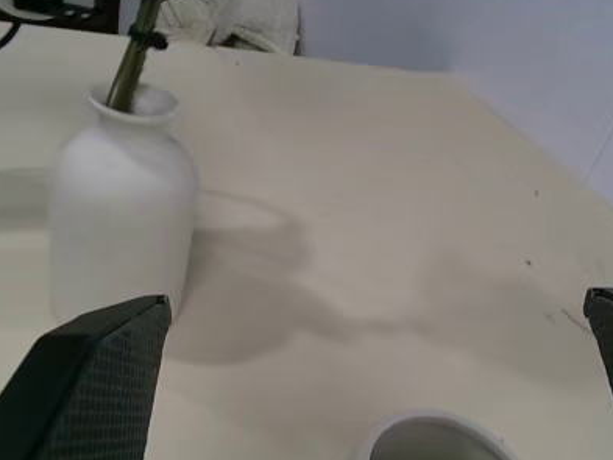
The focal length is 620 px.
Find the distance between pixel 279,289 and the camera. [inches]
17.0 in
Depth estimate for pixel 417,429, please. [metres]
0.182 m
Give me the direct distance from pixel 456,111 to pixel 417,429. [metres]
0.737 m
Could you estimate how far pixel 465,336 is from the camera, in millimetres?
441 mm
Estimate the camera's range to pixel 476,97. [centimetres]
94.2 cm
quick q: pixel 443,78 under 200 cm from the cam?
Yes
